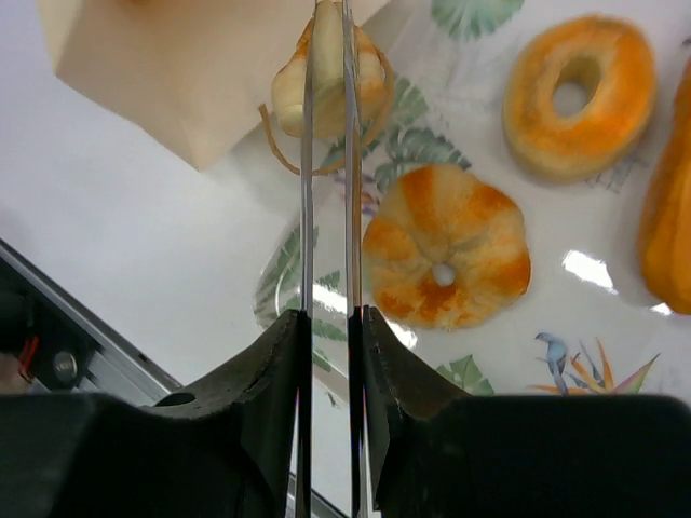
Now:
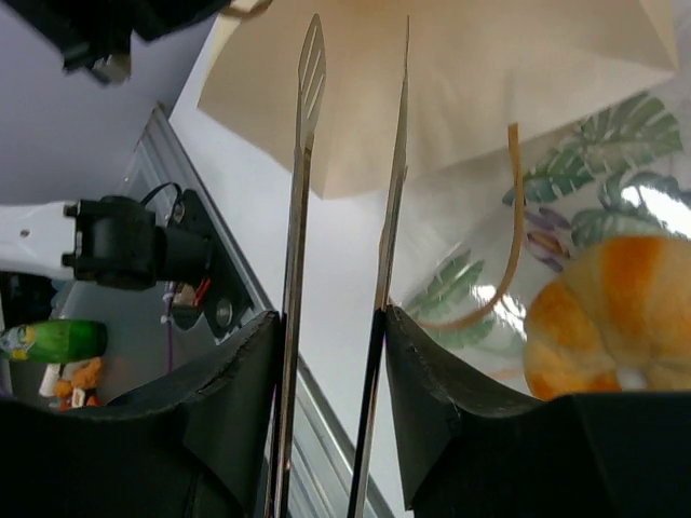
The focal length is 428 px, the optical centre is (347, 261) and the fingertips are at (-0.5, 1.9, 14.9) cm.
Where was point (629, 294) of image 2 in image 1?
[424, 202]
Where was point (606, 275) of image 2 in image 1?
[406, 197]
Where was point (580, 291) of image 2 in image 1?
[393, 215]
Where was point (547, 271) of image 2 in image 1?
[367, 217]
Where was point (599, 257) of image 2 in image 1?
[399, 187]
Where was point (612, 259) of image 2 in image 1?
[407, 185]
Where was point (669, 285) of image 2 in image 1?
[445, 191]
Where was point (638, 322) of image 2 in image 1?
[434, 221]
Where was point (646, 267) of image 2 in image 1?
[428, 183]
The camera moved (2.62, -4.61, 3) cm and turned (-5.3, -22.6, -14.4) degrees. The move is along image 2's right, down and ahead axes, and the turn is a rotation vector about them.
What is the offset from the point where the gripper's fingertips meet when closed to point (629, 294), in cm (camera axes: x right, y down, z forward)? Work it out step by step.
Same point in image 1: (424, 202)
Lens distortion: small
With the camera's turn undone = (424, 202) rotated by (5.3, 22.6, 14.4) degrees = (646, 196)
Parallax in y = 196 − 294 = -98 px
Pixels from centre = 196 − 261 = -65 px
Depth = (focal length × move down − pixels from centre × move ahead) ÷ parallax = (428 × (-4.61) − (-65) × 3) ÷ (-98) = (-1973.08 − (-195)) ÷ (-98) = -1778.08 ÷ (-98) = 18.1 cm
Right of the camera ≈ 12.1 cm
Down from the camera ≈ 1.4 cm
Offset = (right, down, depth) − fingertips = (12.1, 1.4, 18.1) − (-0.5, 1.9, 14.9) = (12.6, -0.5, 3.2) cm
Between the fingers? no
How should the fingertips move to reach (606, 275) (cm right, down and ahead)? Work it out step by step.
Same point in image 1: (406, 197)
Lens distortion: small
With the camera's turn undone = (406, 197) rotated by (5.3, 22.6, 14.4) degrees = (623, 186)
Parallax in y = 186 − 275 = -89 px
Pixels from centre = 186 − 261 = -75 px
Depth = (focal length × move down − pixels from centre × move ahead) ÷ parallax = (428 × (-4.61) − (-75) × 3) ÷ (-89) = (-1973.08 − (-225)) ÷ (-89) = -1748.08 ÷ (-89) = 19.6 cm
Right of the camera = (x − centre x) × depth ÷ focal length = (606 − 347) × 19.6 ÷ 428 = 11.9 cm
Down from the camera = (y − centre y) × depth ÷ focal length = (275 − 261) × 19.6 ÷ 428 = 0.6 cm
Offset = (right, down, depth) − fingertips = (11.9, 0.6, 19.6) − (-0.5, 1.9, 14.9) = (12.4, -1.3, 4.7) cm
Between the fingers? no
